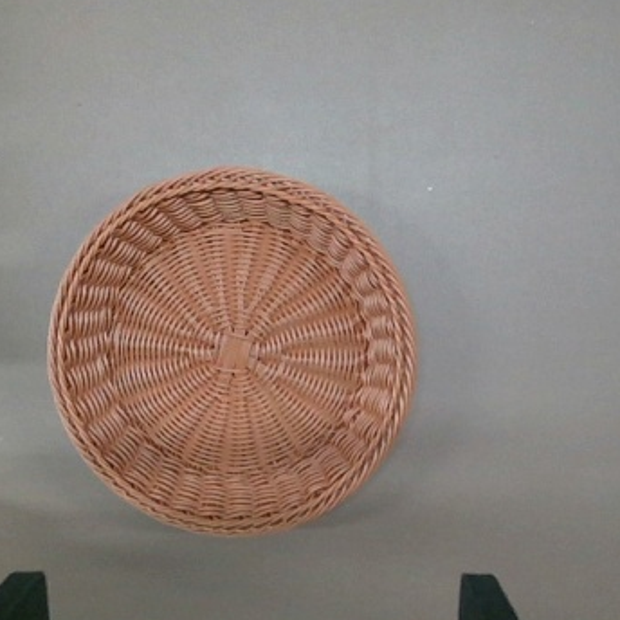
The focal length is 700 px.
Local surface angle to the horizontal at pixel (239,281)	1°
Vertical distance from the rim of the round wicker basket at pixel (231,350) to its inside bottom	4.5 centimeters
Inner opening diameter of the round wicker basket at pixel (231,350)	27.3 centimeters
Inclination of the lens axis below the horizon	87°
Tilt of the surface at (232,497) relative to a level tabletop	53°
